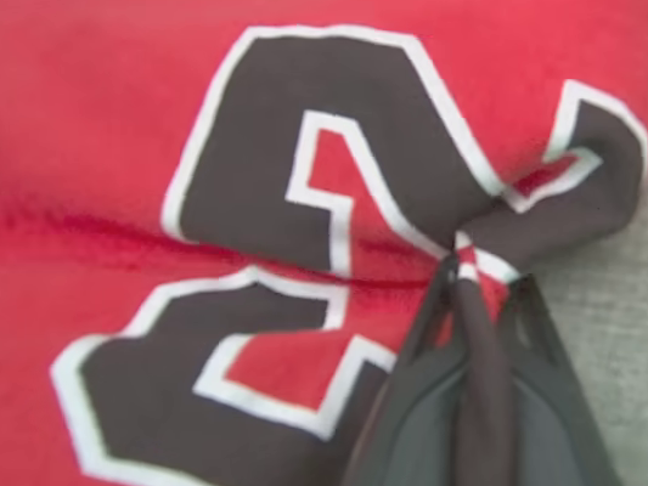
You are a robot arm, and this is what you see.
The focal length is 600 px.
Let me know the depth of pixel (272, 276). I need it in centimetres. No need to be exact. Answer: The depth is 10 cm.
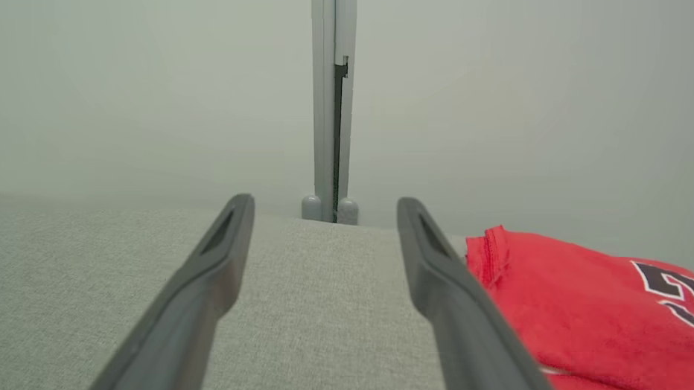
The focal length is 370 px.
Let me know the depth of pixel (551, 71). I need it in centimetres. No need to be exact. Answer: The depth is 53 cm.
